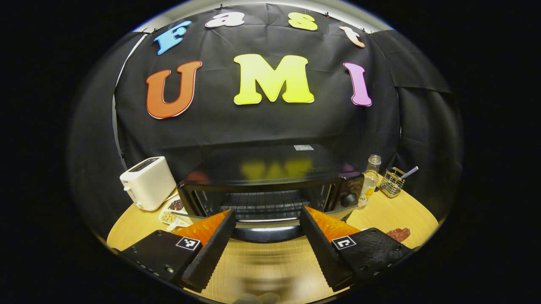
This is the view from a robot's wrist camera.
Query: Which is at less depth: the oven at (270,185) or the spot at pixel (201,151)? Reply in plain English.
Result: Between the spot at pixel (201,151) and the oven at (270,185), the nearer to the camera turns out to be the oven at (270,185).
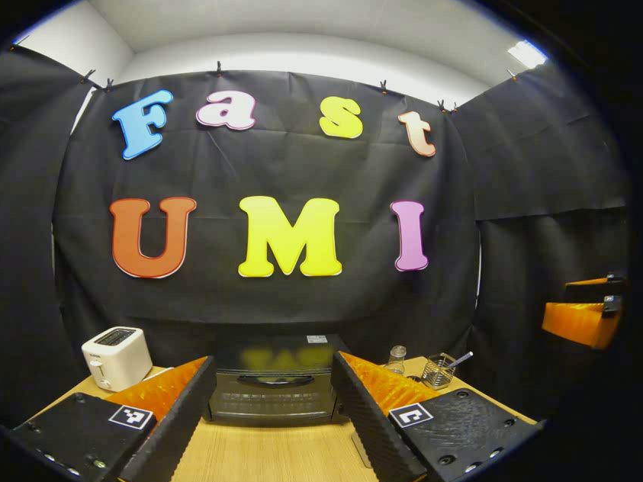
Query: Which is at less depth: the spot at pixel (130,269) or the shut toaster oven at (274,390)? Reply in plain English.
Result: Between the shut toaster oven at (274,390) and the spot at pixel (130,269), the nearer to the camera turns out to be the shut toaster oven at (274,390).
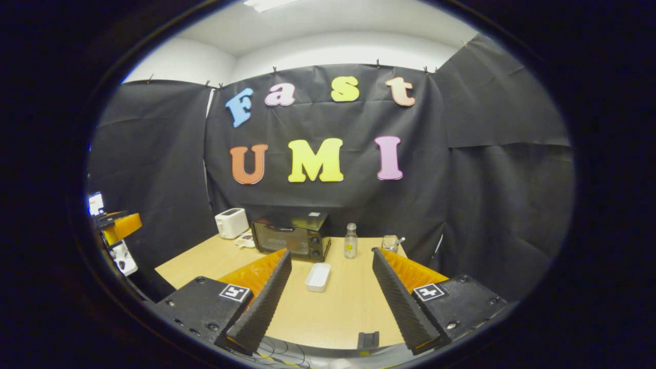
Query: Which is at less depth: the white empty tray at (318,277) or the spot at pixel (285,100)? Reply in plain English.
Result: Between the spot at pixel (285,100) and the white empty tray at (318,277), the nearer to the camera turns out to be the white empty tray at (318,277).
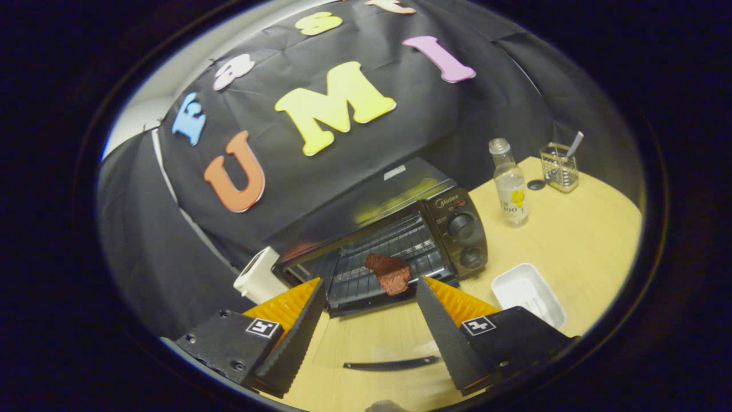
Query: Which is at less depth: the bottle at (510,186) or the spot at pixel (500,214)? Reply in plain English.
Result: Between the spot at pixel (500,214) and the bottle at (510,186), the nearer to the camera turns out to be the bottle at (510,186).
